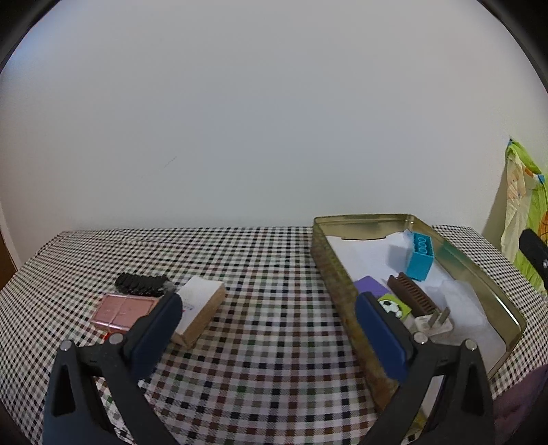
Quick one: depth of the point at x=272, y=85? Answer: I'd say 268 millimeters.
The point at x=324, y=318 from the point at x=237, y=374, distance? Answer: It comes to 102 millimeters.
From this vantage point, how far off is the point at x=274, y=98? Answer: 280 millimeters, roughly.
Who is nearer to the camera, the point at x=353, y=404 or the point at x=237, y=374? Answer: Closer: the point at x=353, y=404
